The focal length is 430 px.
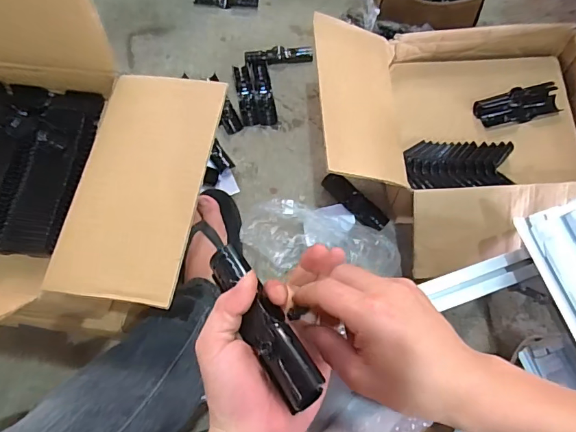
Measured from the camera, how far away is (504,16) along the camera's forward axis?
0.900m

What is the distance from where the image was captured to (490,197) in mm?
607

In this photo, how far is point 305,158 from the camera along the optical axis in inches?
30.98

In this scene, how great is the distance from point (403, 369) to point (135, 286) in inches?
10.84

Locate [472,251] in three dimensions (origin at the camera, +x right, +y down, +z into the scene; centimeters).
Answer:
(27.4, 5.2, 62.9)

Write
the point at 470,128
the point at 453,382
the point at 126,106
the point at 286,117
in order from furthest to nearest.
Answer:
1. the point at 286,117
2. the point at 470,128
3. the point at 126,106
4. the point at 453,382

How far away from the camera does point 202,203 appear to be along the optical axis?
27.26 inches

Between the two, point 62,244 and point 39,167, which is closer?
point 62,244

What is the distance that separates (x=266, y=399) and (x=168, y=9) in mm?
870

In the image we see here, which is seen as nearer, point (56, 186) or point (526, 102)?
point (56, 186)

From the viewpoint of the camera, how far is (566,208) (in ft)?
1.707

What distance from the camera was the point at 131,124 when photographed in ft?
1.635

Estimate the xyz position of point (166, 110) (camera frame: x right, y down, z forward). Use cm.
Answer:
(-13.4, -11.8, 49.4)

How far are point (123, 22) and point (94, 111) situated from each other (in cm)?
43.6

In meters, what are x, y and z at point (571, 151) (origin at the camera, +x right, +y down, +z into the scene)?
(0.465, -0.106, 0.692)

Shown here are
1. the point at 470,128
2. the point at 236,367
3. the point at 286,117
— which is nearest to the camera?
the point at 236,367

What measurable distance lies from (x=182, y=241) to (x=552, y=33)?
0.713 meters

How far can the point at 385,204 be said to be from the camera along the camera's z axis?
742 millimetres

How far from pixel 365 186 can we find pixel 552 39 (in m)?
0.409

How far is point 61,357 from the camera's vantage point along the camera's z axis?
689mm

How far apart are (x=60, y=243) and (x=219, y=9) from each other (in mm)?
654

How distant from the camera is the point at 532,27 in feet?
2.392

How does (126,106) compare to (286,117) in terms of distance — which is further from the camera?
(286,117)
